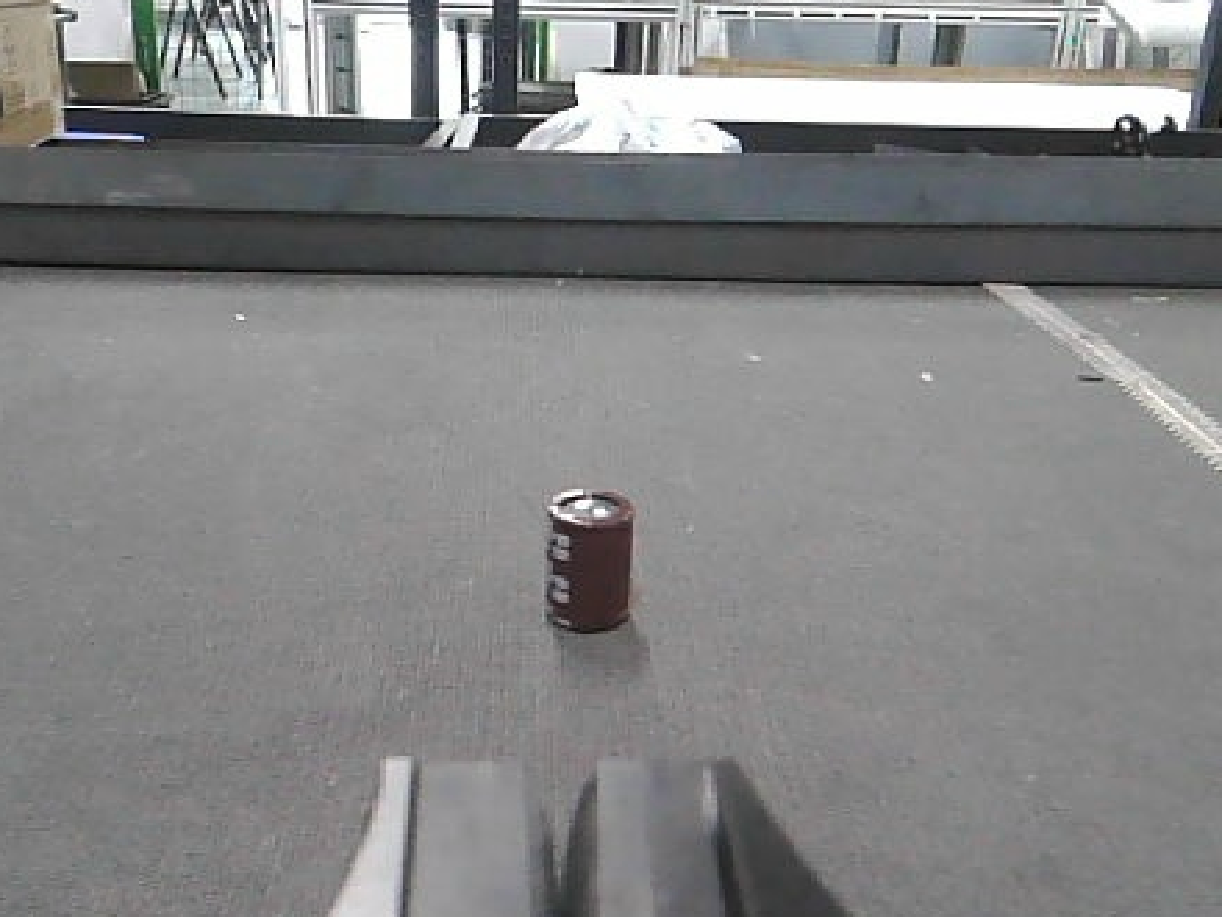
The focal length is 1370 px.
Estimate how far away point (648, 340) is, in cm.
80.3
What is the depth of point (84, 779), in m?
0.396
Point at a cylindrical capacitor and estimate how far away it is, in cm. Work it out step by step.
Position in the image: (590, 521)
Edge pixels: (591, 490), (591, 629)
Size in the image = 629 - 490 = 139 px
True size ≈ 4.9 cm
Distance from the camera = focal length · true size / size in the image = 1370 · 4.9 / 139 = 48.3 cm
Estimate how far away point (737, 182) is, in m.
0.909
